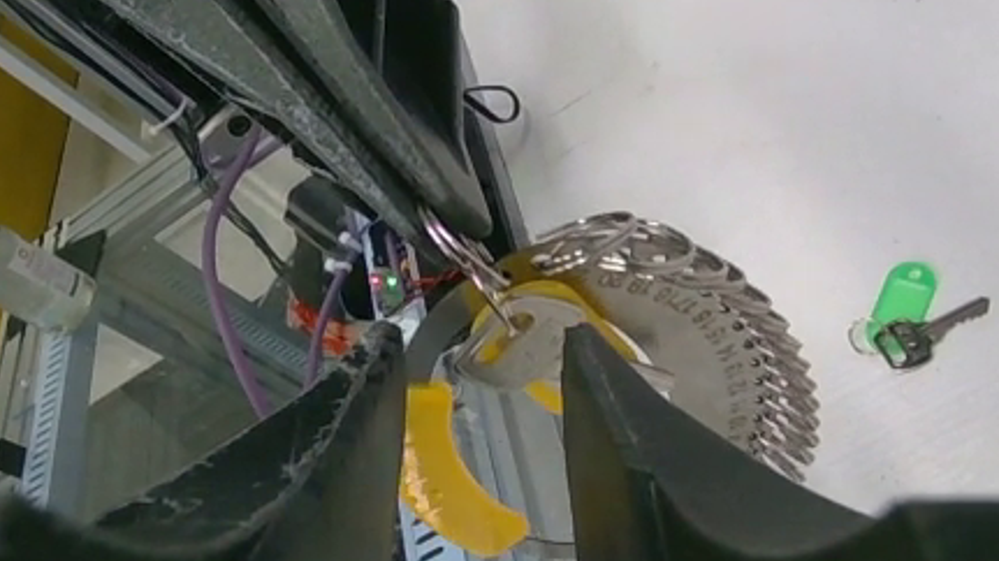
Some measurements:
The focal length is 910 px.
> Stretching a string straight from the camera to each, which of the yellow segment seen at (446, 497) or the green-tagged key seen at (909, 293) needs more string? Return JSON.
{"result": "the green-tagged key"}
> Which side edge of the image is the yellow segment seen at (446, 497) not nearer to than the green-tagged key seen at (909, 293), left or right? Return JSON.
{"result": "right"}
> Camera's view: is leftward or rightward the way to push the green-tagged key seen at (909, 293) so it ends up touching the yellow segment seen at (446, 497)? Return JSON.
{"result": "leftward"}
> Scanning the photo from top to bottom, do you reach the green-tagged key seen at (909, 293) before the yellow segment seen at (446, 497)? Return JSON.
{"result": "yes"}
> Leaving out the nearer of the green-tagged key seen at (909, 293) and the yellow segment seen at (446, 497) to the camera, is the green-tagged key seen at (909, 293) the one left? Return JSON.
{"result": "yes"}
